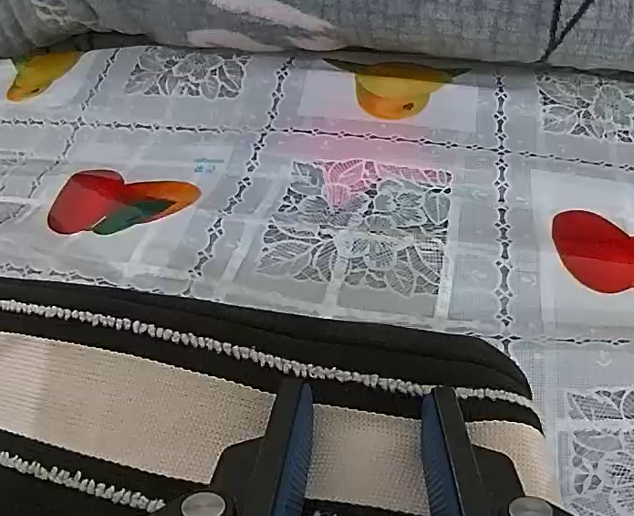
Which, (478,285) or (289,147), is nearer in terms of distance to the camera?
(478,285)

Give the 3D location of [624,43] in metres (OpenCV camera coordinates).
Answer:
(0.158, -0.113, 0.247)

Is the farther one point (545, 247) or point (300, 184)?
point (300, 184)

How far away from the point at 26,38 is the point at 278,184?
0.25 meters

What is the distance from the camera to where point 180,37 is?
31.1 cm

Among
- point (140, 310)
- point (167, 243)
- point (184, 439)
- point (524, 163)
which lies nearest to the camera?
point (184, 439)

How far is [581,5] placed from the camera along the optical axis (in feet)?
0.78

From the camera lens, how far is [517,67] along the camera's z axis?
0.29m

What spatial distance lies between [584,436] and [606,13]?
20.6 cm

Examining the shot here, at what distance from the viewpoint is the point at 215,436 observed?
0.380 ft

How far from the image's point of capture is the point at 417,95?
0.958 feet

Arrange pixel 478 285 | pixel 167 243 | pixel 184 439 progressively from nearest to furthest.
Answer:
pixel 184 439 → pixel 478 285 → pixel 167 243

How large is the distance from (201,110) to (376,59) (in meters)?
0.10

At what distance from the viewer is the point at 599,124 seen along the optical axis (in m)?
0.27

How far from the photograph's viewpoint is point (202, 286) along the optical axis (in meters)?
0.21

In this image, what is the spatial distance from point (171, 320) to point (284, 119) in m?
0.18

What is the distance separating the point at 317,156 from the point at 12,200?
0.541ft

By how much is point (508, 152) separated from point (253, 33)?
0.15 meters

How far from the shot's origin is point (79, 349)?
0.13 meters

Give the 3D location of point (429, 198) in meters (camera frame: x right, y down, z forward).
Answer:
(0.050, -0.027, 0.248)

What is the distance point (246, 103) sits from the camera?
30.2 cm

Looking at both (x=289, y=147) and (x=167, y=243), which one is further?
(x=289, y=147)

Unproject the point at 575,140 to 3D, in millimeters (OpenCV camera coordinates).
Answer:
(133, -62, 267)
